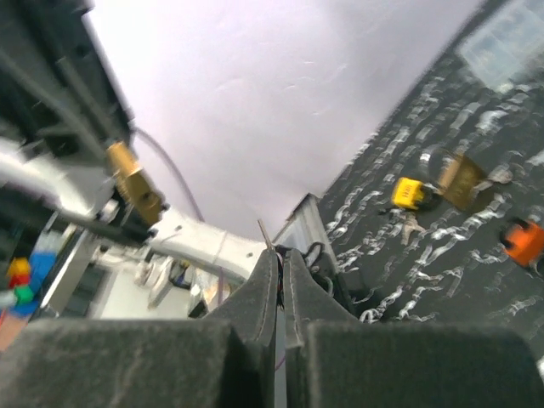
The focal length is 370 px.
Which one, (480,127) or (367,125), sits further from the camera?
(367,125)

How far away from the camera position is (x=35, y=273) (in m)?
2.671

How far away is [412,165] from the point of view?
0.651 metres

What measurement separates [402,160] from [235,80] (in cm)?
37.7

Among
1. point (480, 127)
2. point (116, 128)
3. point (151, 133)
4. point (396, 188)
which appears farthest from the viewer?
point (151, 133)

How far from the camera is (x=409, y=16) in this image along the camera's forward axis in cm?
73.3

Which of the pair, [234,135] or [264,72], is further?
[234,135]

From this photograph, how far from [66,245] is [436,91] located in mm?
3039

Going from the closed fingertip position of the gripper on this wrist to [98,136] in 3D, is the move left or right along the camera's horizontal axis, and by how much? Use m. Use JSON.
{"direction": "left", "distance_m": 0.099}

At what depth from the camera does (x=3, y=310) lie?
235.3 cm

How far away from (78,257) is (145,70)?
21.76 inches

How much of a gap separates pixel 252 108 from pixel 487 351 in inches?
31.87

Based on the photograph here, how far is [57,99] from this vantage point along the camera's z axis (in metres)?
0.219

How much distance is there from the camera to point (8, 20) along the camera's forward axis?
0.219 m

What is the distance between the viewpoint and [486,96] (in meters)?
0.574

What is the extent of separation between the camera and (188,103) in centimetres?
79.0

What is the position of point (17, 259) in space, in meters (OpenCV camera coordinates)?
(-1.882, 0.412, 2.777)

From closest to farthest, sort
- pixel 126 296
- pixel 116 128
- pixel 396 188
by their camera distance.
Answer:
pixel 116 128 → pixel 396 188 → pixel 126 296

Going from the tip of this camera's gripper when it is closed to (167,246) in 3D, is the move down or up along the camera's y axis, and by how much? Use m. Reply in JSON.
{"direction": "down", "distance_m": 0.047}

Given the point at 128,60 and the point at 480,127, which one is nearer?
the point at 480,127

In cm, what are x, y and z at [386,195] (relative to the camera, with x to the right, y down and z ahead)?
(21.2, -1.7, 67.4)

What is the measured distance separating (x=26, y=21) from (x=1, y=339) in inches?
98.62

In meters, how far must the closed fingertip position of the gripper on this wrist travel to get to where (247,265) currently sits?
0.437

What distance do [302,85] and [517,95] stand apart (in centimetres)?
40.9

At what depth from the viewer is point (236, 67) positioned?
29.99 inches

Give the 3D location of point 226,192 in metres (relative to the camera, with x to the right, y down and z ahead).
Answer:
(-0.110, -0.028, 0.911)

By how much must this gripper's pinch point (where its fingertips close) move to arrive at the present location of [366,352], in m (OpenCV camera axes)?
(0.010, -0.006, -0.117)
